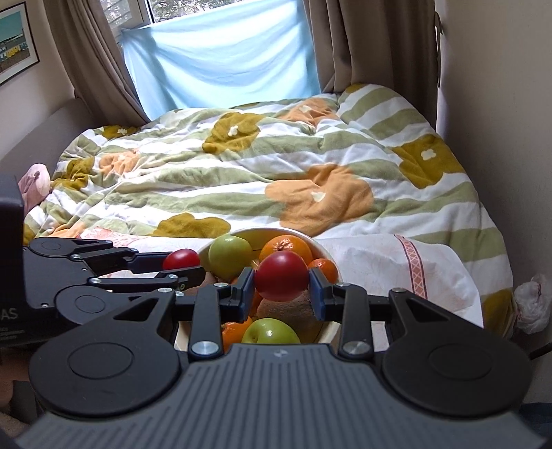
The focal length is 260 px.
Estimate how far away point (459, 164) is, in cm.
60.2
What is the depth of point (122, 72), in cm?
118.8
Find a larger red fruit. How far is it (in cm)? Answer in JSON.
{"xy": [282, 275], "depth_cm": 13.1}
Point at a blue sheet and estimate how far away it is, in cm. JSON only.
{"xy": [250, 50], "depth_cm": 120.9}
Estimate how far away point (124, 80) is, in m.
1.224
